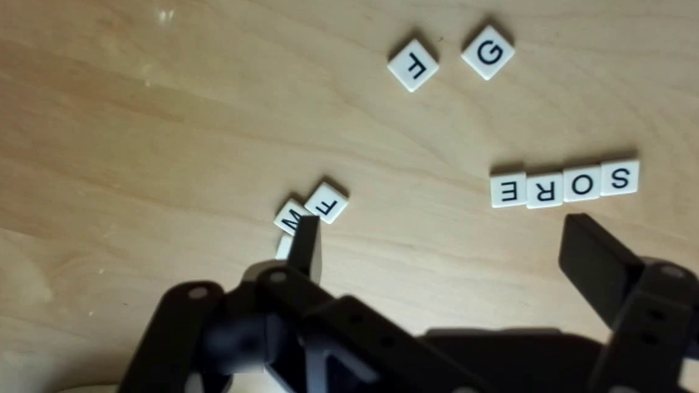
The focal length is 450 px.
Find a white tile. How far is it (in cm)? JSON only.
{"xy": [488, 53], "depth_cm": 21.3}
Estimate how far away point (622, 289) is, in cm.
12.6
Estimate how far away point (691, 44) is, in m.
0.209
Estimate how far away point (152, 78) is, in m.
0.235
